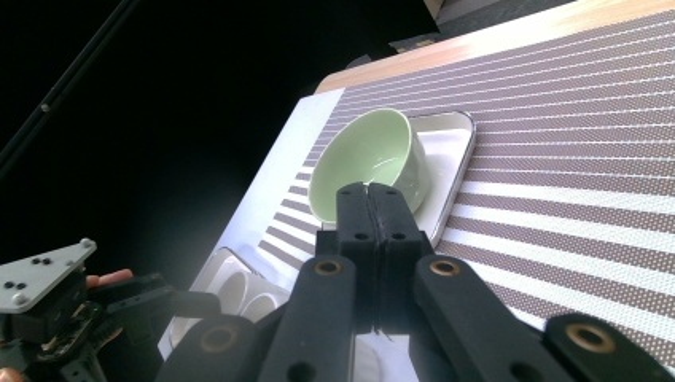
<question>Is the spot at (505, 83) less than 140 mm out from the lens?</question>
<answer>no</answer>
<question>hey which is further back, the spot at (543, 280) or the spot at (121, 233)</question>
<answer>the spot at (121, 233)</answer>
<question>Estimate the distance between the camera and the spot at (288, 169). Report lengths in millimetres.</question>
<answer>554 mm</answer>
<question>Which is farther away in this picture, the spot at (327, 18) or the spot at (635, 185)?</question>
<answer>the spot at (327, 18)</answer>
<question>Does the spot at (35, 45) lie beyond 700 mm of the camera?</question>
<answer>yes</answer>
<question>From the spot at (543, 280), how far is the spot at (327, 18), in millimetres?</question>
<answer>1593 mm</answer>
<question>Distance, the spot at (635, 185) to the spot at (505, 83), in millimetres?</question>
<answer>153 mm</answer>
